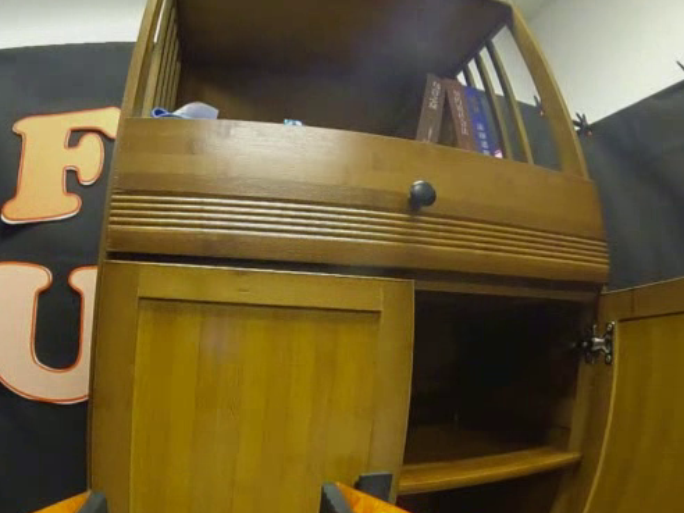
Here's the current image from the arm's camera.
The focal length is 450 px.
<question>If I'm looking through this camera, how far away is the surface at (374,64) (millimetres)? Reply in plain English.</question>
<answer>Along the camera's viewing axis, the surface at (374,64) is 816 millimetres out.</answer>
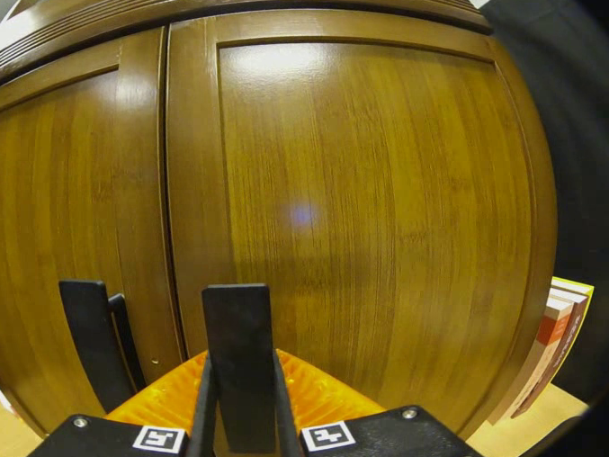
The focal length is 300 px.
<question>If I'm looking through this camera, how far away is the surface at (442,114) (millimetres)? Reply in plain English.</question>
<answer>Along the camera's viewing axis, the surface at (442,114) is 168 millimetres out.</answer>
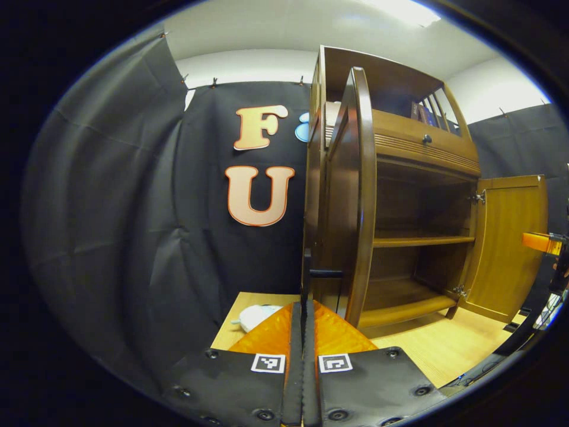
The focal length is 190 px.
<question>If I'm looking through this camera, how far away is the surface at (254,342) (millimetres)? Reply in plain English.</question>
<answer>Along the camera's viewing axis, the surface at (254,342) is 80 millimetres out.</answer>
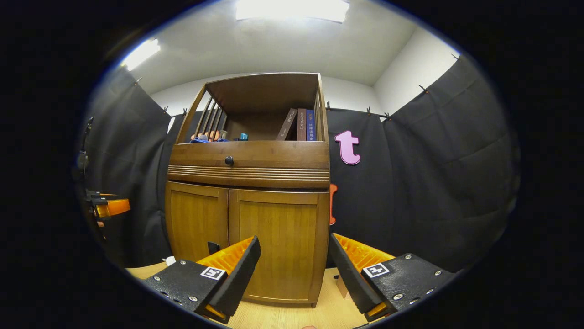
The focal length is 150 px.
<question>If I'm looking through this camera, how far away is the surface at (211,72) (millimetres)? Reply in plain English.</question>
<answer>Along the camera's viewing axis, the surface at (211,72) is 1703 millimetres out.</answer>
